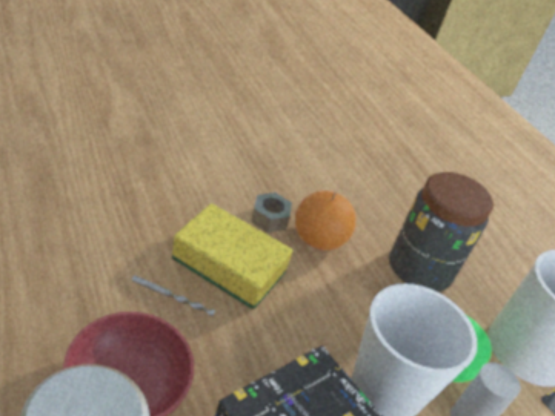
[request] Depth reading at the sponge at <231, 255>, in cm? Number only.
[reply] 57.0
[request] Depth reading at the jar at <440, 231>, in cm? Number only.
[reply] 57.8
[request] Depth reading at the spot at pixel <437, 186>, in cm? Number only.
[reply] 58.6
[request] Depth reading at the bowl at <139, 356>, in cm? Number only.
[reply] 50.5
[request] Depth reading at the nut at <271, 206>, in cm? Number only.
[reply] 67.2
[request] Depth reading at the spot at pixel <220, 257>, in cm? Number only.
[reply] 56.6
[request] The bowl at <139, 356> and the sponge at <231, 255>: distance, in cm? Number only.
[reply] 12.5
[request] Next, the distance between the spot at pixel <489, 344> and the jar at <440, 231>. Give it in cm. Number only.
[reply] 11.0
